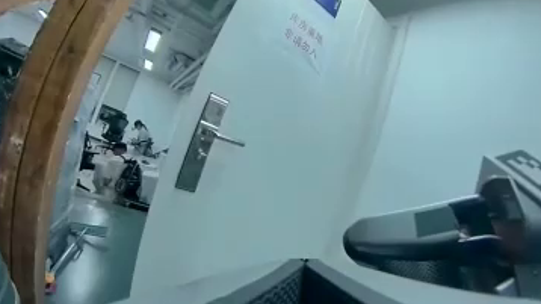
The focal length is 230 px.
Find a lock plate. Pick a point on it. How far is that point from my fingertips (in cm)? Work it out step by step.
Where the fingertips would meet: at (316, 249), depth ~ 11.0 cm
Lock plate: at (207, 145), depth ~ 75.7 cm
Ahead = object depth - fingertip depth = 75.7 - 11.0 = 64.7 cm
Right of the fingertips ~ -32.9 cm
Down from the fingertips ~ -5.0 cm
Straight-line distance = sqrt(ahead**2 + right**2 + down**2) = sqrt(64.7**2 + (-32.9)**2 + (-5.0)**2) = 72.8 cm
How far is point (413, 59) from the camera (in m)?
1.196
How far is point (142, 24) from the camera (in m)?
3.316
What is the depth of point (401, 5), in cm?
137.1
